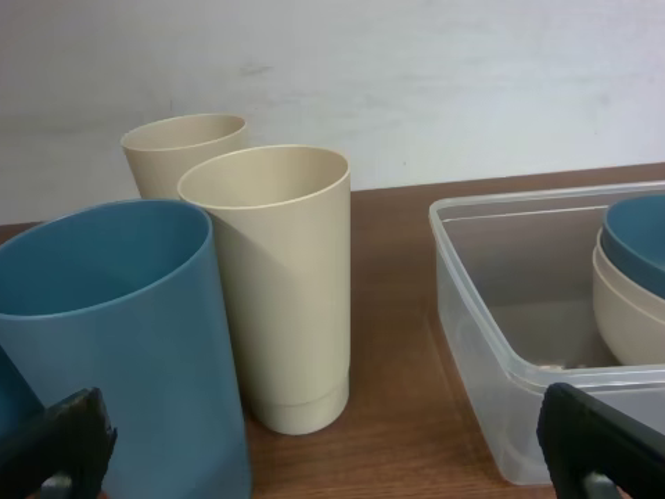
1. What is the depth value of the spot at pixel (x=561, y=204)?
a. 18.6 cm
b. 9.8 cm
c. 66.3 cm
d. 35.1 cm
d
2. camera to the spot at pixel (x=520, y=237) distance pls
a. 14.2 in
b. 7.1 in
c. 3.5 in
a
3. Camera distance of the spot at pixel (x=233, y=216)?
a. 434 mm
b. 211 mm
b
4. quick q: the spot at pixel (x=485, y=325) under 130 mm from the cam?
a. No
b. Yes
a
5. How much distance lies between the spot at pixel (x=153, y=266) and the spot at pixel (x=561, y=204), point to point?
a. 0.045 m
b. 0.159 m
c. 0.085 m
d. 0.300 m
d
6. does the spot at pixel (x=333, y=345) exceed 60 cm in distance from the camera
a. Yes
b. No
b
